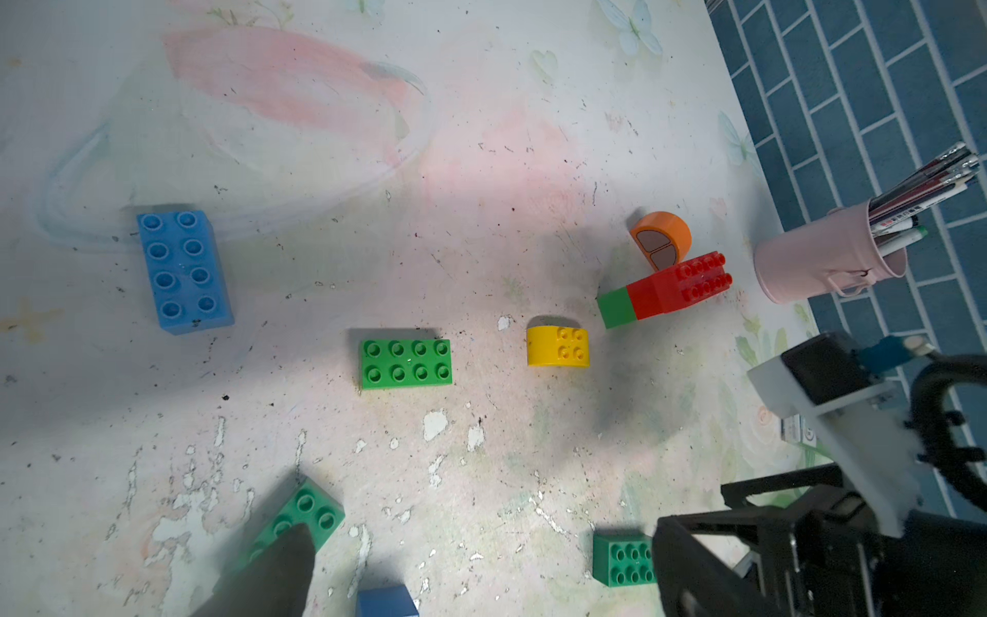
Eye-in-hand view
Operator: Estimate the left/right move needed to align the gripper with the blue square brick seen at 176,234. (Unit: cm)
Robot: It comes to 18cm to the left.
Operator: Estimate the left/right move needed to align the gripper with the green brick seen at 396,363. (Unit: cm)
Robot: It comes to 6cm to the left.
Operator: After a 11cm push forward along its pointing axis, is the end effector still shy of the green brick seen at 396,363? Reply YES or NO.
Robot: YES
Operator: What distance separates the blue square brick seen at 176,234 from the camera (cm)?
Robot: Looks like 20cm.
